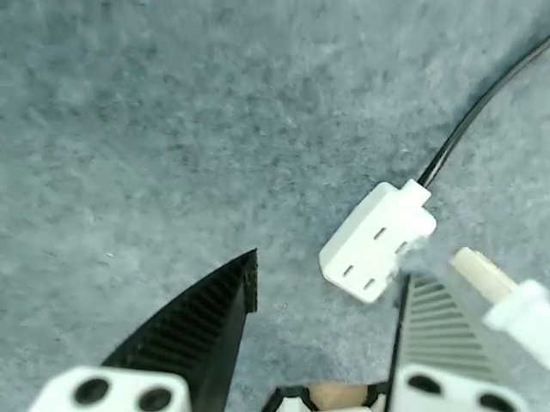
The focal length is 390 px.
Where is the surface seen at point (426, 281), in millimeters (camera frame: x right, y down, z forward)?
(44, 22, 113)

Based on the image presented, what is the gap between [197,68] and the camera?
0.527 ft

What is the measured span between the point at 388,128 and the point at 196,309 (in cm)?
11.3

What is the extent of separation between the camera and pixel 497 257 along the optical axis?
18.8 cm

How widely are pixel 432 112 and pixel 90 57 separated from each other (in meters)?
0.144

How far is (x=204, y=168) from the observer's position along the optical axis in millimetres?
176

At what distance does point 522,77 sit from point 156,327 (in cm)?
16.5

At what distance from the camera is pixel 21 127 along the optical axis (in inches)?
6.82

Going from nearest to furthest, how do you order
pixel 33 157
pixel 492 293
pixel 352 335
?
pixel 492 293 → pixel 33 157 → pixel 352 335

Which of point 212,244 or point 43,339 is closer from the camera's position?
point 212,244

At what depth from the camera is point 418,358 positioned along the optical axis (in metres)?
0.082

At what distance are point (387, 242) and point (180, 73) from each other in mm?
112

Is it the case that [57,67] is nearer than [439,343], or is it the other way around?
[439,343]

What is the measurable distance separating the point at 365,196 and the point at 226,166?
0.065 metres

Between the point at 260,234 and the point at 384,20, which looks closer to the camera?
the point at 384,20

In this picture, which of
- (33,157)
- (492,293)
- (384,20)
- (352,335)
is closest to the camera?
(492,293)

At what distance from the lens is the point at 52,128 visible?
173 millimetres

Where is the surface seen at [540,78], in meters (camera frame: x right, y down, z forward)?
(0.108, -0.052, 0.157)

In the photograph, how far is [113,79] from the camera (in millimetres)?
163

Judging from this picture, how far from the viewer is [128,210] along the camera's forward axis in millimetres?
185

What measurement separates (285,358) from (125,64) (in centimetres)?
16.8

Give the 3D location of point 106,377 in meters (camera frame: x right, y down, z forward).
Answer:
(-0.032, 0.033, 0.074)

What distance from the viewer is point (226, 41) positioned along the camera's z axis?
0.514 feet
